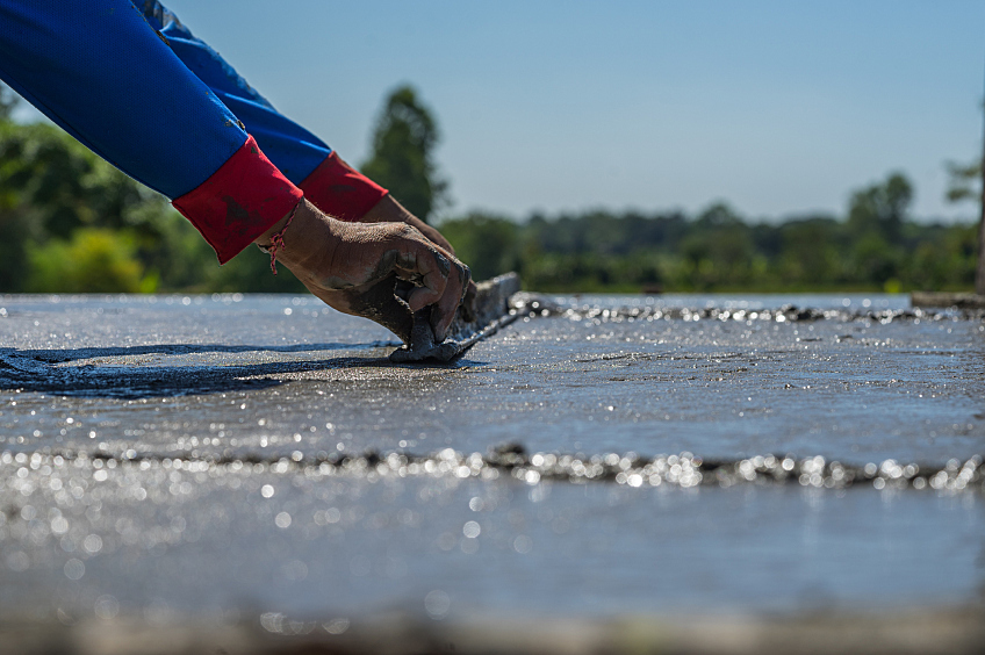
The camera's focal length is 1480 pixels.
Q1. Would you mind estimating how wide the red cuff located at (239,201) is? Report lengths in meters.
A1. 0.08 m

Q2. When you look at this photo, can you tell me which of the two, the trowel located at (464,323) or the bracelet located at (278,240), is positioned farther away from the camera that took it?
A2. the trowel

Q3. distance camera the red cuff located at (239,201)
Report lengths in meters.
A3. 1.19 m

